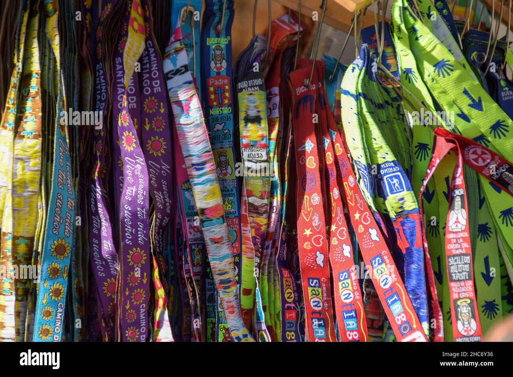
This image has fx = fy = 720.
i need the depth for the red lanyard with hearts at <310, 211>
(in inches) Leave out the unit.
20.6
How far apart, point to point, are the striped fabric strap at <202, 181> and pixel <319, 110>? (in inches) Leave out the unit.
4.5
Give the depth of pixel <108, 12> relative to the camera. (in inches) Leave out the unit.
20.3
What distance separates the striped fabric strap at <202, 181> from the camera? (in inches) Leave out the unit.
19.7
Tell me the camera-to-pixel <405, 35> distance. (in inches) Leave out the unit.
21.3
